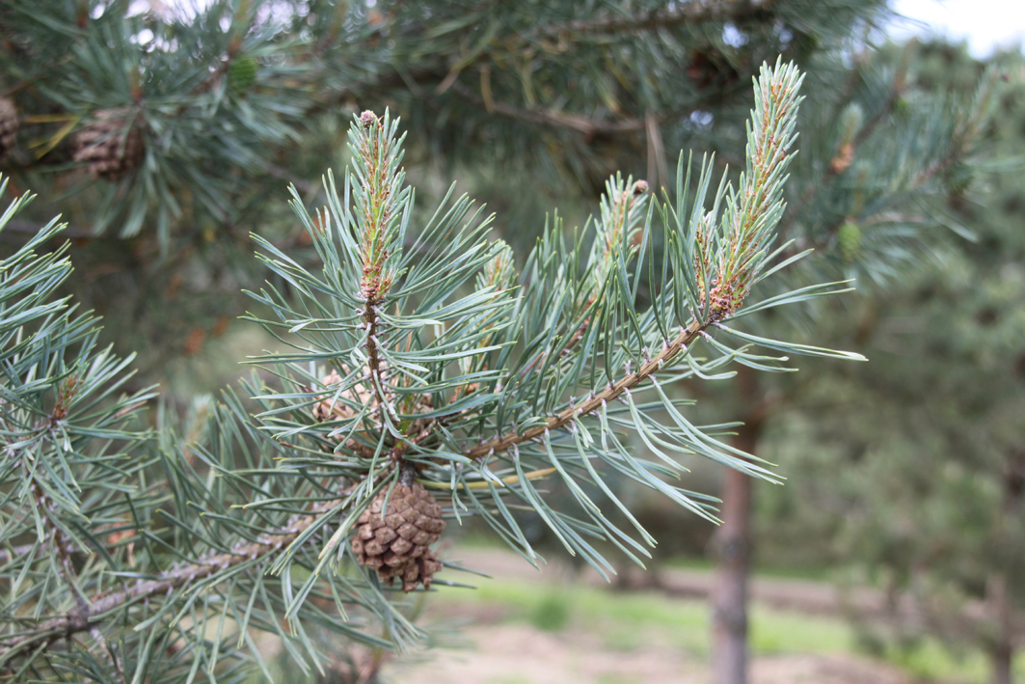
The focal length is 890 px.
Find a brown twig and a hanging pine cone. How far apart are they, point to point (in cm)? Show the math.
Brown twig: at (597, 397), depth ≈ 34.7 cm
Hanging pine cone: at (401, 535), depth ≈ 34.3 cm
Offset in the image plane ≈ 9.3 cm
Depth offset = 34.7 - 34.3 = 0.4 cm
Distance = sqrt(offset in the image plane^2 + depth offset^2) = sqrt(9.3^2 + 0.4^2) = 9.3 cm
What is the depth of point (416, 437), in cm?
36.3
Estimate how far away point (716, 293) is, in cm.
32.0
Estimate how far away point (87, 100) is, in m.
0.514
